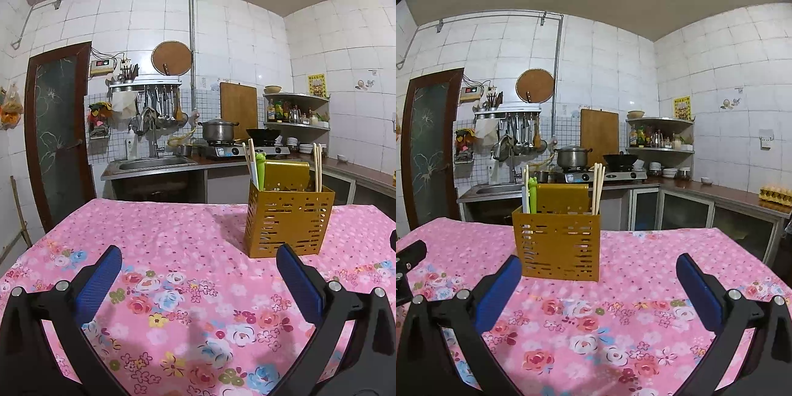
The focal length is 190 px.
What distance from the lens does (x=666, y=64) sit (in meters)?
1.82

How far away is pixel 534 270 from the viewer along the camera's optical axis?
1.052 feet

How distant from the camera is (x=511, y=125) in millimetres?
1357

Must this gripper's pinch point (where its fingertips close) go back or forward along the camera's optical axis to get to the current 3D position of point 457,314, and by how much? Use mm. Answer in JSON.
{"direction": "back", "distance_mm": 80}

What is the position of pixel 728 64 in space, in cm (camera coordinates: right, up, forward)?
(129.8, 130.3, 110.8)

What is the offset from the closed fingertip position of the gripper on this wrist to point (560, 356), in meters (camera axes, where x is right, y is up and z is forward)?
(-0.045, -0.153, 0.036)

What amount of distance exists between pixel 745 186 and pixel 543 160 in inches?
72.85

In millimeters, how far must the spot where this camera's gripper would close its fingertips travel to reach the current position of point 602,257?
291

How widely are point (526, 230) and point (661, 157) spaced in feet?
6.85

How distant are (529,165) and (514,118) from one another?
0.44 meters

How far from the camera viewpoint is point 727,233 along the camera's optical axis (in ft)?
3.33

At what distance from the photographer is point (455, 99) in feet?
3.81

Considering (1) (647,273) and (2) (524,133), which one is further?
(2) (524,133)

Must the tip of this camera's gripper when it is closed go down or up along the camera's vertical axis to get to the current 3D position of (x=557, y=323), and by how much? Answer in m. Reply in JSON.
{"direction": "down", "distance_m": 0.139}

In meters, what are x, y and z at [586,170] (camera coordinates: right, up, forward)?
(-0.059, 0.216, 1.478)

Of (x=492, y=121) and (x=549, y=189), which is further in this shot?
(x=492, y=121)

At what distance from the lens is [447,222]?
0.53 m

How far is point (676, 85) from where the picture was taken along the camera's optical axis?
1.79 m

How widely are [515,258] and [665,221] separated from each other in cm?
159.3

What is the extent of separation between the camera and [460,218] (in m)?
1.41

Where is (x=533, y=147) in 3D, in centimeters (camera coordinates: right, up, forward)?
(-51.9, 42.8, 149.7)

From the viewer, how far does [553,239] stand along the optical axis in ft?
1.00

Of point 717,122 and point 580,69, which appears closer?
point 717,122

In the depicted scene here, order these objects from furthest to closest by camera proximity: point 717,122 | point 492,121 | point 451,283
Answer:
point 717,122, point 492,121, point 451,283

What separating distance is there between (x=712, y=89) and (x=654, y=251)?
1.88 meters

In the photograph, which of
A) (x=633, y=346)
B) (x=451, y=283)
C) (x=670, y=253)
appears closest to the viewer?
(x=633, y=346)

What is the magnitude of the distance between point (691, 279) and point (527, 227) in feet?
0.90
